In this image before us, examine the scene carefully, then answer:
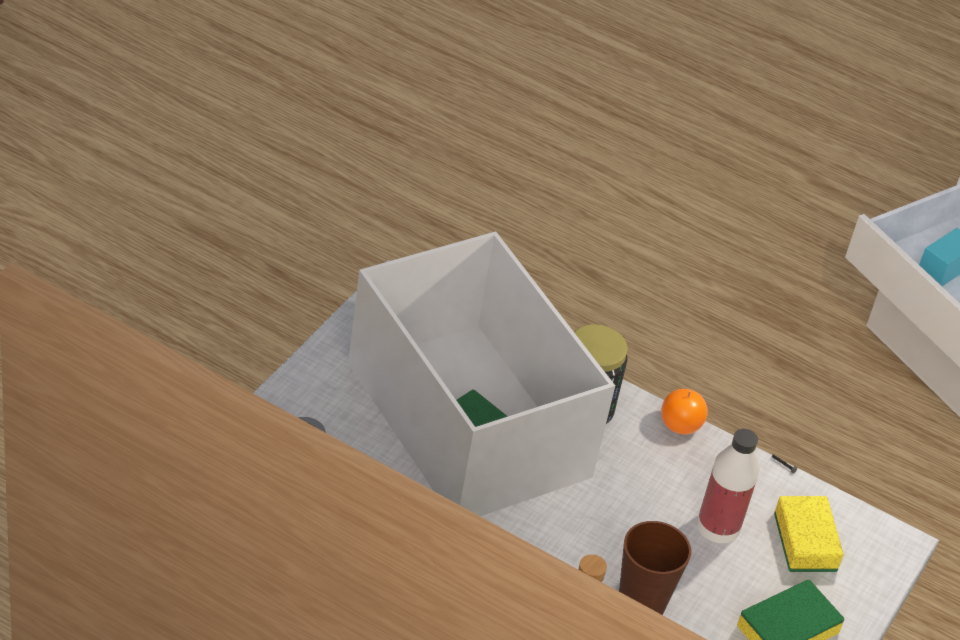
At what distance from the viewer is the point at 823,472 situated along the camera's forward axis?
374.8 centimetres

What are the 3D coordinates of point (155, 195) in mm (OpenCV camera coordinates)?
(-600, -230, 4037)

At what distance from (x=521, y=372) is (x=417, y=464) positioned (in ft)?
0.688

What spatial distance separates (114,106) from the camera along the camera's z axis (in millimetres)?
4204

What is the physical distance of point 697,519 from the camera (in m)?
2.757

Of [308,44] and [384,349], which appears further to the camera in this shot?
[308,44]

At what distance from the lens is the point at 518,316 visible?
9.329 ft

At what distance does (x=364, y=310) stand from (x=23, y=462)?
1.987 feet

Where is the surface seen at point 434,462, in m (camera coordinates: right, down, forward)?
(-0.057, 0.177, 2.715)

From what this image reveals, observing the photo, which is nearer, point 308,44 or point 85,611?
point 85,611

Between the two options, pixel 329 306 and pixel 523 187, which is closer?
pixel 329 306

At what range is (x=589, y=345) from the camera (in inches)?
109.72

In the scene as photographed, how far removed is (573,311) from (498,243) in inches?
44.51

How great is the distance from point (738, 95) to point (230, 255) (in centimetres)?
116.8

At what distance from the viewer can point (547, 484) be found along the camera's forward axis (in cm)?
274.8

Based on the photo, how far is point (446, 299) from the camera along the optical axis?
2884 mm

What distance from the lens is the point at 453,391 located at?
286.5 cm
